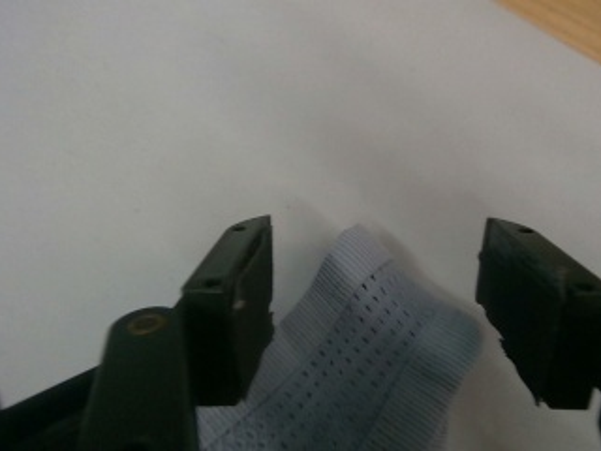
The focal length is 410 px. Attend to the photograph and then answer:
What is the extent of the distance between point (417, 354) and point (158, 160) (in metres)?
0.109

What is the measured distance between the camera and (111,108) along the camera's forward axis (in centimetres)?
15.8

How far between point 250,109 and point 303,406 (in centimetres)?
10.3

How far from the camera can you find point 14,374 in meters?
0.133

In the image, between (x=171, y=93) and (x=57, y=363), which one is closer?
(x=57, y=363)

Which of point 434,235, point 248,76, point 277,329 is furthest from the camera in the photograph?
point 248,76

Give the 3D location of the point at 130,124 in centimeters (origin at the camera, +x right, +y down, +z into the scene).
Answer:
(-6.2, -3.7, 15.5)

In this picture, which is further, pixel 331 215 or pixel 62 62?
pixel 62 62

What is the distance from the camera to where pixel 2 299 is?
14.1 cm

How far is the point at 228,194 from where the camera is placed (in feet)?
0.471

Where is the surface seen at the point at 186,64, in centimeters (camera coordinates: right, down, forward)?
(-4.3, -6.2, 16.0)

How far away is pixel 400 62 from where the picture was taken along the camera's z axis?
15.2 cm

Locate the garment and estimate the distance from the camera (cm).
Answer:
(380, 346), 9.7 cm

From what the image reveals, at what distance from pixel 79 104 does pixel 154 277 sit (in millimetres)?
75

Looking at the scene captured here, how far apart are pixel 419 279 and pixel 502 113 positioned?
0.227 ft

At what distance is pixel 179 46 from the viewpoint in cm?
16.3

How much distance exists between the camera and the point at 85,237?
0.144 metres

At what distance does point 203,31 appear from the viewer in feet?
0.539
